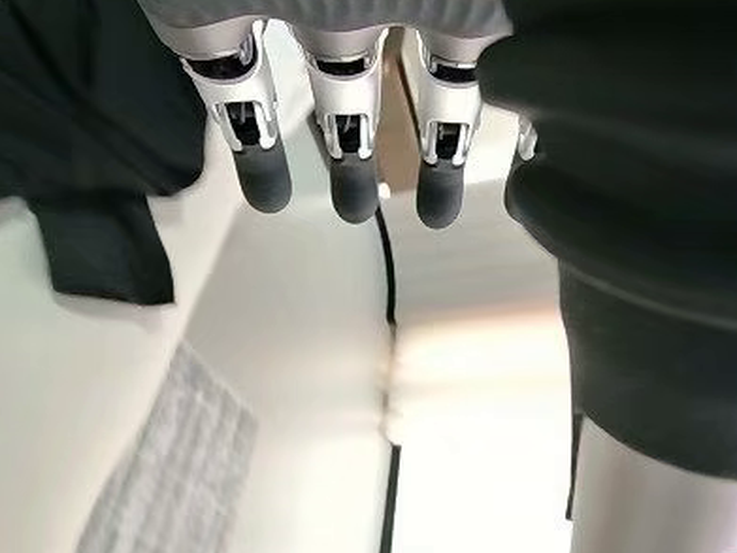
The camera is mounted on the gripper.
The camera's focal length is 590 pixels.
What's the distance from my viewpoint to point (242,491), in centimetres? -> 130.1
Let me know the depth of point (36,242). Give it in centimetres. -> 34.5
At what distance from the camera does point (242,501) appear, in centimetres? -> 129.6
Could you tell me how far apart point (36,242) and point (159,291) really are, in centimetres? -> 9.6
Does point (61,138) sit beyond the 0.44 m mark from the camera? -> no
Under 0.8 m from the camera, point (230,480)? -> no
